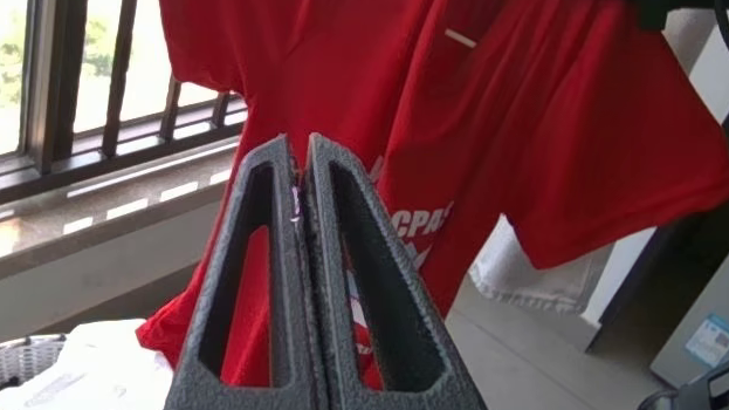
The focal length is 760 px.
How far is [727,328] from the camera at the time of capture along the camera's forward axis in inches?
63.27

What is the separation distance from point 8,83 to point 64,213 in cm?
22.8

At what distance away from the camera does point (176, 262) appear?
1.428 m

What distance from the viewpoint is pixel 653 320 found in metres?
1.796

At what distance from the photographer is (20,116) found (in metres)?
1.144

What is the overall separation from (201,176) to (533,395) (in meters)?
0.794

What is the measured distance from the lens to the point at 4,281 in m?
1.097

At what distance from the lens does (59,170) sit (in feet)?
3.892

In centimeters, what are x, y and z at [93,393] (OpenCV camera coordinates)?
(-30.7, 21.3, 82.7)

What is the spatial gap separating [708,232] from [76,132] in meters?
1.254

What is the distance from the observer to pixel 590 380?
5.587 feet

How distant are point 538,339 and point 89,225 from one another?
1.039 meters

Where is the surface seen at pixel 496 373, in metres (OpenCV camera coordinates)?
(0.261, 0.343, 1.629)

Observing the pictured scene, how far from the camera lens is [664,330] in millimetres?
1780
